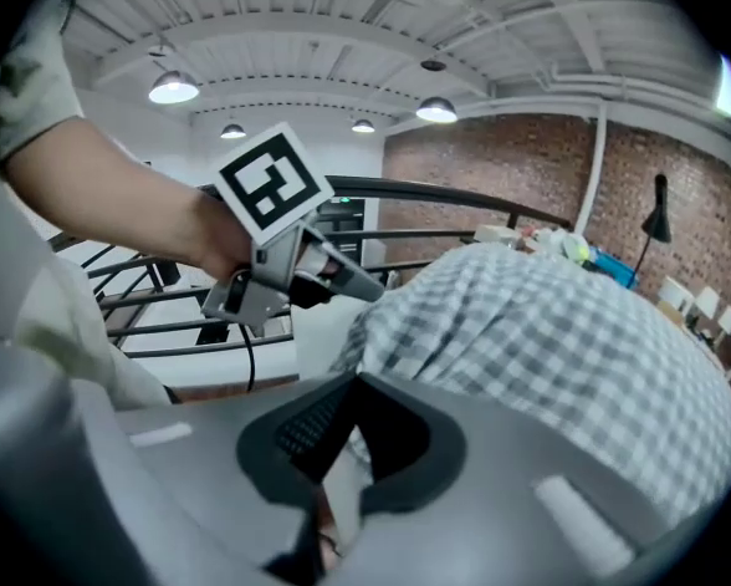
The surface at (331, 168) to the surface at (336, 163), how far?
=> 0.7 feet
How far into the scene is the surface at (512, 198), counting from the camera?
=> 7.4 feet
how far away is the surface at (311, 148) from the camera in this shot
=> 14.5 feet
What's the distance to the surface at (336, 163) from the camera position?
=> 16.3 feet
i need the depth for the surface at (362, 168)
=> 17.6 feet
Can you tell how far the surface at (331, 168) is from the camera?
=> 16.4 feet
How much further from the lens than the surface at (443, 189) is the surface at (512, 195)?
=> 4.8 feet
